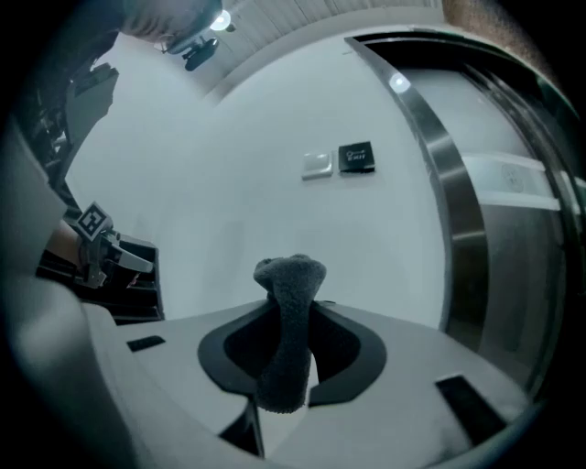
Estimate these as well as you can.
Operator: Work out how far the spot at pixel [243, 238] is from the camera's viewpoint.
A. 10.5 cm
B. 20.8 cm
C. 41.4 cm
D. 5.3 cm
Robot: C. 41.4 cm
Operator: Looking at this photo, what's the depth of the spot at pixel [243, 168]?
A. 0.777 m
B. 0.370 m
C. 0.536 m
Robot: C. 0.536 m
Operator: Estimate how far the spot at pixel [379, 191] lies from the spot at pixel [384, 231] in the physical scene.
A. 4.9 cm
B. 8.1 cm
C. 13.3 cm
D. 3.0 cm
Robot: B. 8.1 cm
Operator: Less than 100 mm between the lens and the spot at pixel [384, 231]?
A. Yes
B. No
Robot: B. No
